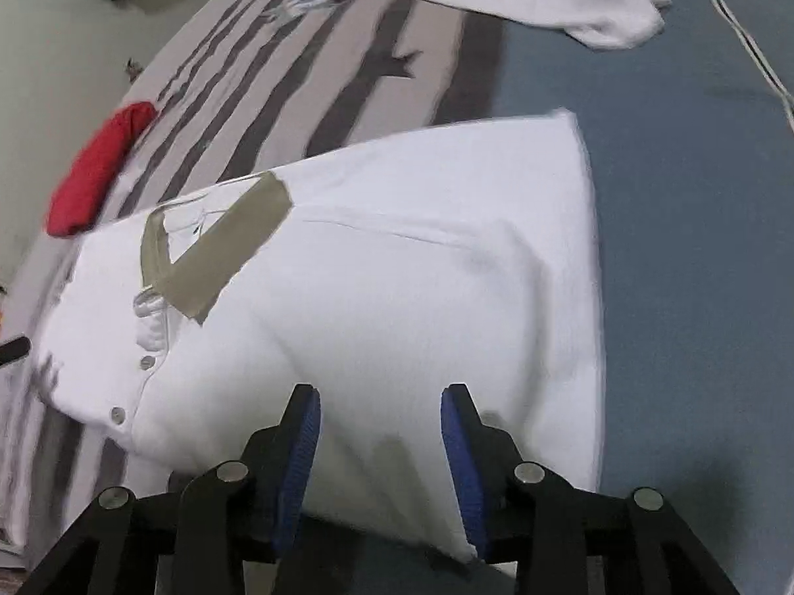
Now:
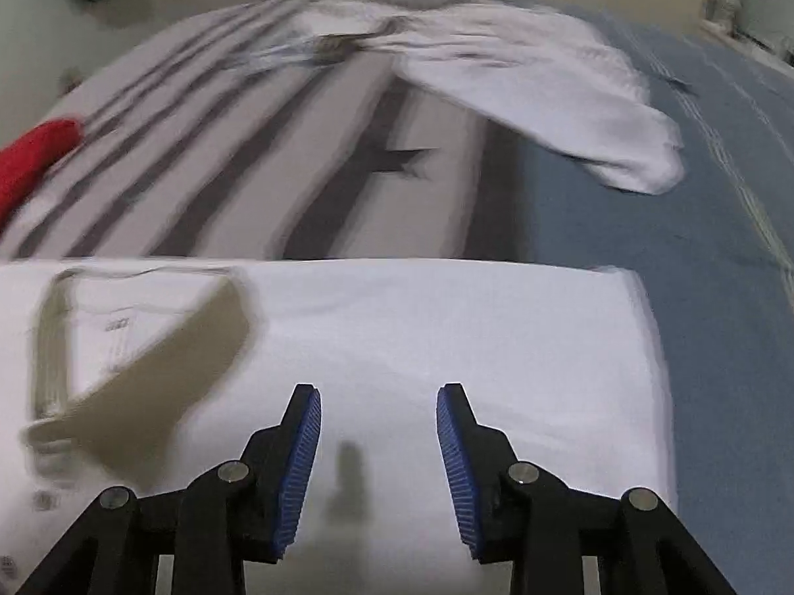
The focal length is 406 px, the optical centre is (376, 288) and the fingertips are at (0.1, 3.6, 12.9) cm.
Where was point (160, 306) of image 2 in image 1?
[222, 208]
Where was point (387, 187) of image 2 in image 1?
[384, 87]
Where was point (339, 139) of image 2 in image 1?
[350, 60]
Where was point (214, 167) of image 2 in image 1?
[260, 108]
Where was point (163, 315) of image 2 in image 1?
[223, 211]
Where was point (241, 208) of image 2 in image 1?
[279, 131]
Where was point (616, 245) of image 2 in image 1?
[588, 99]
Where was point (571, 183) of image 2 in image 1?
[547, 51]
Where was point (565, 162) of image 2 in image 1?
[546, 34]
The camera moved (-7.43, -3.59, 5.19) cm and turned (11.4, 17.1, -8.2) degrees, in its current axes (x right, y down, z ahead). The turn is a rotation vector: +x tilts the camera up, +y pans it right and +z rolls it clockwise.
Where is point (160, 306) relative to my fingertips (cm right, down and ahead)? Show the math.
Same point in image 1: (222, 208)
Lens distortion: too large to triangulate
Estimated depth ≈ 22.0 cm
Right of the camera ≈ -13.0 cm
Down from the camera ≈ 1.1 cm
From the fingertips = (right, down, depth) - fingertips = (-13.0, 1.1, 22.0) - (0.1, 3.6, 12.9) = (-13.1, -2.5, 9.1) cm
Between the fingers? no
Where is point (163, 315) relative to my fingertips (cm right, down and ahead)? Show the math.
Same point in image 1: (223, 211)
Lens distortion: too large to triangulate
Estimated depth ≈ 21.4 cm
Right of the camera ≈ -12.5 cm
Down from the camera ≈ 1.6 cm
From the fingertips = (right, down, depth) - fingertips = (-12.5, 1.6, 21.4) - (0.1, 3.6, 12.9) = (-12.6, -2.0, 8.5) cm
Between the fingers? no
